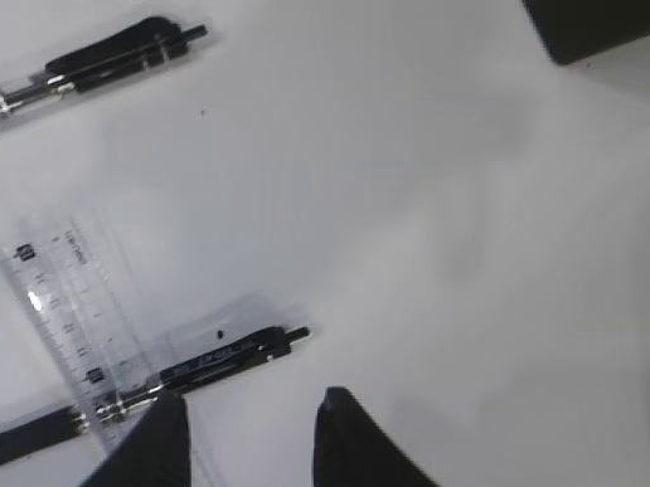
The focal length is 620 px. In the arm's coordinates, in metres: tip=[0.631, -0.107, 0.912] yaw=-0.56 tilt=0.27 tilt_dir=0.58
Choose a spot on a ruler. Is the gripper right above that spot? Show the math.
Ruler: pixel (71, 308)
Spot straight below the gripper: (207, 289)
Gap right in the image ≈ -0.048 m
Gap up in the image ≈ -0.002 m
Image right, in the arm's axes = (cos(yaw), sin(yaw)) = (cos(-0.56), sin(-0.56)) = (0.847, -0.531)
Image up, in the arm's axes = (-sin(yaw), cos(yaw)) = (0.531, 0.847)
Move = gap right * image right + gap up * image up = -0.048 * (0.847, -0.531) + (-0.002) * (0.531, 0.847) = (-0.042, 0.024) m
New position = tip + move = (0.631, -0.107) + (-0.042, 0.024) = (0.589, -0.083) m
Distance to move = sqrt((-0.042)^2 + 0.024^2) = 0.048 m
Lined up (within 0.02 m)? 0.048 >= 0.02, so no
